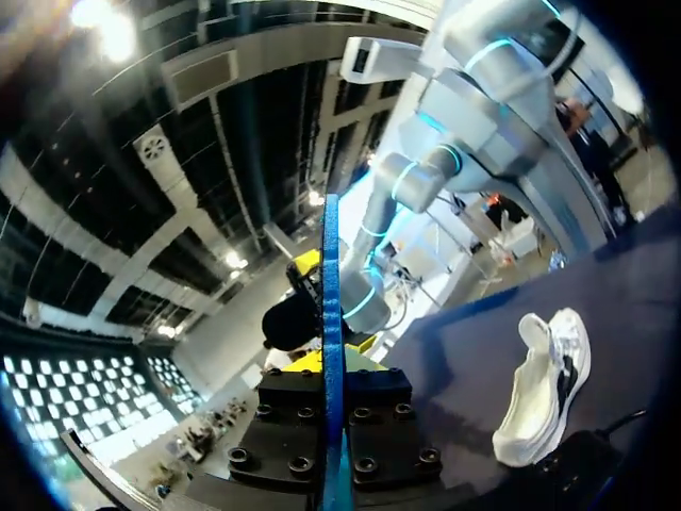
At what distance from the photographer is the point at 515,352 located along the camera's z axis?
0.351 meters

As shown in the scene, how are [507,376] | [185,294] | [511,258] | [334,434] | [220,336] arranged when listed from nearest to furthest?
[334,434]
[507,376]
[511,258]
[185,294]
[220,336]

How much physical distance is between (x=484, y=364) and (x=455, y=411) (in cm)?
13.5

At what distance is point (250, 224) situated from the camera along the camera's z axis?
656.7 centimetres

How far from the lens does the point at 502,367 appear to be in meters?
0.354

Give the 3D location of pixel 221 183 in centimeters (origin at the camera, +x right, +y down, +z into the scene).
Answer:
(-296.3, -196.4, 494.5)

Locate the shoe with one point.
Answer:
[545,384]

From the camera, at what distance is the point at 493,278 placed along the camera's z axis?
6.869 feet

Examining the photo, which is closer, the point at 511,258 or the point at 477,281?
the point at 511,258

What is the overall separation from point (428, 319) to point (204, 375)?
28.838ft

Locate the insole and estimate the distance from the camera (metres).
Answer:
(331,289), 0.091 metres

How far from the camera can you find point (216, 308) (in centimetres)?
765.1

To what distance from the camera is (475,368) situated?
1.436 ft

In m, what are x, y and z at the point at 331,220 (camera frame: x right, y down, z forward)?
(-0.003, -0.018, 0.102)

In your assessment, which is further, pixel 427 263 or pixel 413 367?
pixel 427 263

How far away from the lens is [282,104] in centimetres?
436.0

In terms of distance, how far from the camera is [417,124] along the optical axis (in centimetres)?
62.8

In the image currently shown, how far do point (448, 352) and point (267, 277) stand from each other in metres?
7.853

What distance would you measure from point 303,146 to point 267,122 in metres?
1.370
